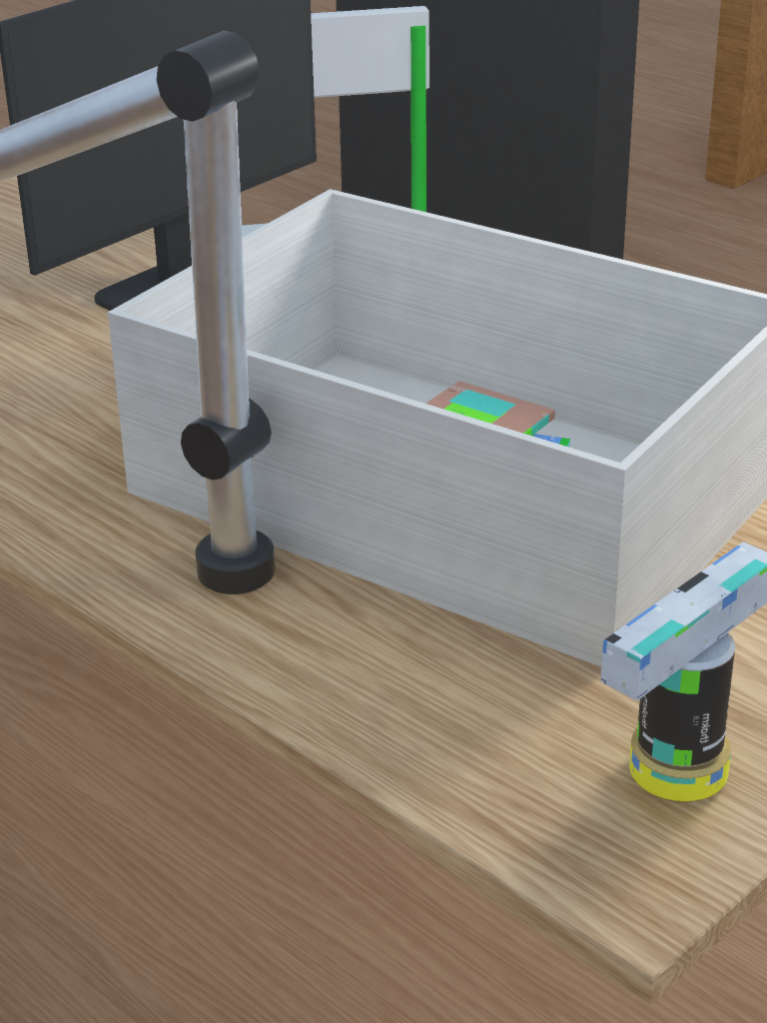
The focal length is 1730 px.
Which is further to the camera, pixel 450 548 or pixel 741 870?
pixel 450 548

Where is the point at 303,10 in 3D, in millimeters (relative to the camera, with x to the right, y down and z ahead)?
(-108, -674, 2323)

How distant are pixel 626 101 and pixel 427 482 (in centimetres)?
220.9

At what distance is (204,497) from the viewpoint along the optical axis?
6.052 feet

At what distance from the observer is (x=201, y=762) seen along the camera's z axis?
2653 mm

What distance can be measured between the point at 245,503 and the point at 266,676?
0.185 m

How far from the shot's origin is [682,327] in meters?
1.874

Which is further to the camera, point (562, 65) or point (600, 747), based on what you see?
point (562, 65)

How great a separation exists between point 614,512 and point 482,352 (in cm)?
54.9

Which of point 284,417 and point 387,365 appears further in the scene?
point 387,365

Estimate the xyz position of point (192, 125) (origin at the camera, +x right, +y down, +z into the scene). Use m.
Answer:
(-0.166, -0.334, 1.495)

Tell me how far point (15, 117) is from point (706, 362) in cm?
85.3

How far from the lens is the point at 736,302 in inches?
71.74

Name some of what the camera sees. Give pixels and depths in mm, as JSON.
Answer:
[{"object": "box", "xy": [685, 622], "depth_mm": 1372}]

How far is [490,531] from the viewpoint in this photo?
5.359 feet

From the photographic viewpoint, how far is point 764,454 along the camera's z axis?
72.05 inches

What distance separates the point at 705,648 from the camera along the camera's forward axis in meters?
1.411

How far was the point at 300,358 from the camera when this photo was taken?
211.1 cm
